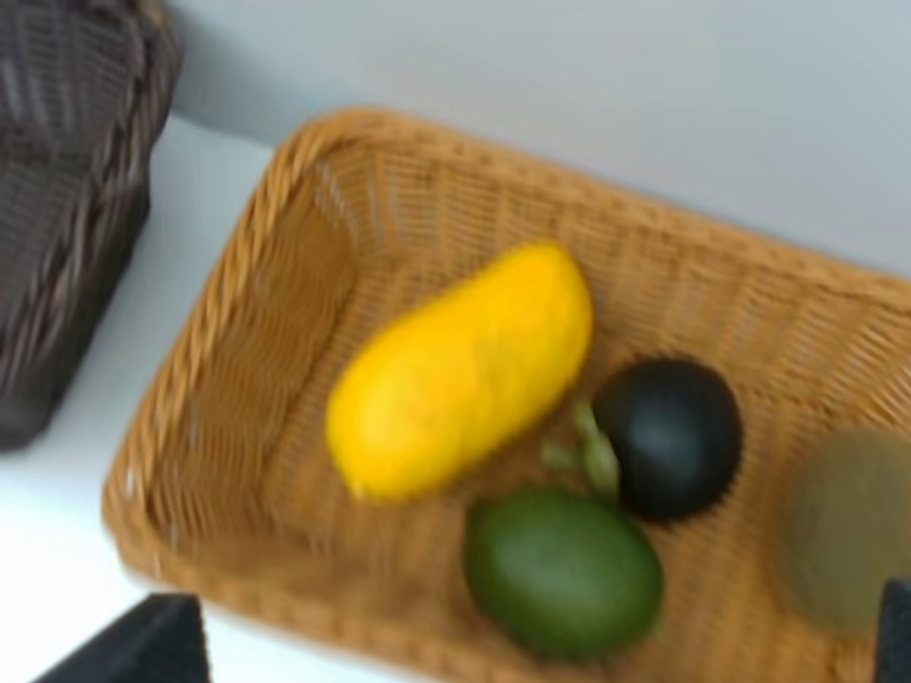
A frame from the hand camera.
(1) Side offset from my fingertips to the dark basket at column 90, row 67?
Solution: Left 0.173m
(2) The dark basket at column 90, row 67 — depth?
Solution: 0.393m
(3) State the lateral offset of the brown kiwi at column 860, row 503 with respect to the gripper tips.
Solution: Right 0.130m
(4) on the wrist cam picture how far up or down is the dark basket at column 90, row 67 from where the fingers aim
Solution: Up 0.045m
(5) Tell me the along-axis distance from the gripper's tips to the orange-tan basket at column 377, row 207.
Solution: 0.322m
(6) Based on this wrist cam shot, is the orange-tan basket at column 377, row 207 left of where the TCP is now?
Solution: Yes
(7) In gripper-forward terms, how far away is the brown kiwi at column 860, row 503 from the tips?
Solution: 0.228m
